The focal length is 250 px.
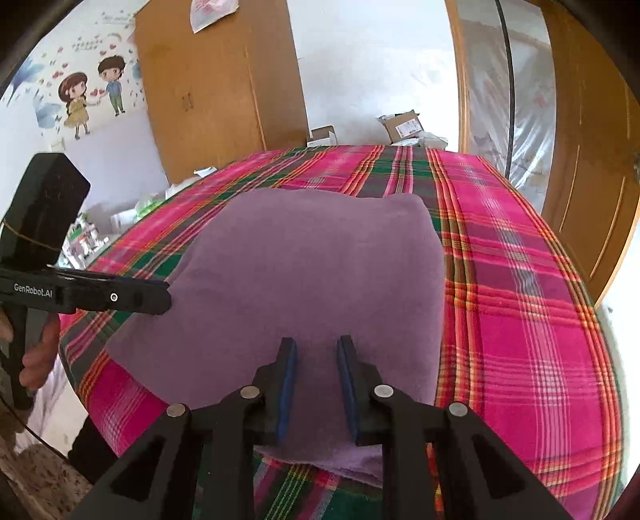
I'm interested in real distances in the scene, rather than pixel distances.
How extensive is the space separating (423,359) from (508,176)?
1975mm

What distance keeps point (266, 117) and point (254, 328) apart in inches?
46.40

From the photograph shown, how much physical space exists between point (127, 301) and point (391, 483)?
0.526 ft

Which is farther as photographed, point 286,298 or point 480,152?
point 480,152

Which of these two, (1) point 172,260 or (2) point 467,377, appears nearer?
(2) point 467,377

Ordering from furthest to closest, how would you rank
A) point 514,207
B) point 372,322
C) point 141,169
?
point 141,169, point 514,207, point 372,322

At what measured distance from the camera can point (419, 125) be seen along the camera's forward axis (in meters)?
1.032

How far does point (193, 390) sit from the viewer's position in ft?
0.395

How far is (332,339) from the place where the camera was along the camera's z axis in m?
0.128

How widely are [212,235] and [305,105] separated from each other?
154.1 centimetres

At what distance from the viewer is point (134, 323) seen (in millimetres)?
163

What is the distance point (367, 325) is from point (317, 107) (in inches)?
63.52

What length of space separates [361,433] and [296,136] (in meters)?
1.512

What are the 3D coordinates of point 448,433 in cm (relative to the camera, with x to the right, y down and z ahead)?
(4.1, 4.7, 5.8)

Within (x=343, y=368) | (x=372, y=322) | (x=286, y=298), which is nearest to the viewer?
(x=343, y=368)

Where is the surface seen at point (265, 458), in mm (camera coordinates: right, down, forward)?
(-27, 90, 99)

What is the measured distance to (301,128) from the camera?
1.304 m

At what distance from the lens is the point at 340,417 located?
0.099 metres

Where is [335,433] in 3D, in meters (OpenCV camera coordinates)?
(0.008, 0.069, 0.095)

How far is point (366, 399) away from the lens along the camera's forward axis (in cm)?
7.6

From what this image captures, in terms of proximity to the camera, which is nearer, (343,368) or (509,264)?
(343,368)

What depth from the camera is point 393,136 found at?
112.6 centimetres

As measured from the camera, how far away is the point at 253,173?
1.684 ft
